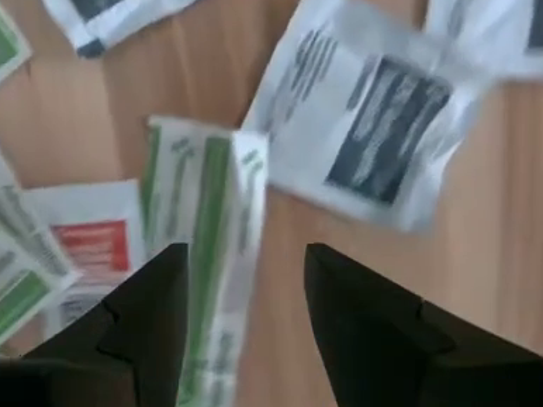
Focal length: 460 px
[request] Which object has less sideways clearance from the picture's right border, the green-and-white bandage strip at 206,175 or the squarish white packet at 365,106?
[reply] the squarish white packet
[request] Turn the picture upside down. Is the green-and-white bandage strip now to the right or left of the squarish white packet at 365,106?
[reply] right
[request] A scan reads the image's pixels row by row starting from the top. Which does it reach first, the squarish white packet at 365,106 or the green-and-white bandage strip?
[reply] the squarish white packet
